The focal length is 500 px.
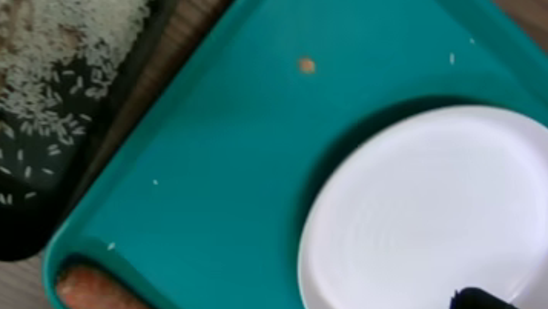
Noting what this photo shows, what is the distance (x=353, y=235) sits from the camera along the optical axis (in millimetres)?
319

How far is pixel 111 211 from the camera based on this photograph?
29.3 cm

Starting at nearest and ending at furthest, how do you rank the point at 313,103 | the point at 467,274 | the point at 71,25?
1. the point at 71,25
2. the point at 313,103
3. the point at 467,274

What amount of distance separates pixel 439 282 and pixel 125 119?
0.234m

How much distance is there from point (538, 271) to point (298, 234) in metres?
0.170

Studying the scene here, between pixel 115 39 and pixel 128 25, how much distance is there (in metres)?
0.010

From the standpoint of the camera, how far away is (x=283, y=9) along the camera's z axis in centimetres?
27.3

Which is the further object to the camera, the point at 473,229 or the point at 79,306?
the point at 473,229

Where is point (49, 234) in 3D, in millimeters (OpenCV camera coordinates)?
(-128, 46, 273)

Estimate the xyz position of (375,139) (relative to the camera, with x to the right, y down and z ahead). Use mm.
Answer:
(58, -9, 303)

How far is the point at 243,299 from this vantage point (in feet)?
1.089

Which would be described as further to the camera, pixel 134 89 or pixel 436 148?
pixel 436 148

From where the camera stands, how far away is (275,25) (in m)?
0.275

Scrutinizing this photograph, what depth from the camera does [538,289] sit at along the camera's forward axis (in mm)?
367

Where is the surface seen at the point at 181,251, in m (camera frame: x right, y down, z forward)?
(-0.059, 0.061, 0.312)

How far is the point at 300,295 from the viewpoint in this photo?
0.339 meters

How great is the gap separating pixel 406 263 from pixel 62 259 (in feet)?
0.716

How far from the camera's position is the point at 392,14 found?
11.28 inches

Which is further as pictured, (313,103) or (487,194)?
(487,194)

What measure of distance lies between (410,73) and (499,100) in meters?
0.060

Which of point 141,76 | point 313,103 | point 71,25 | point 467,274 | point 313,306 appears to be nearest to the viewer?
point 71,25

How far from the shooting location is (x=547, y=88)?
314mm
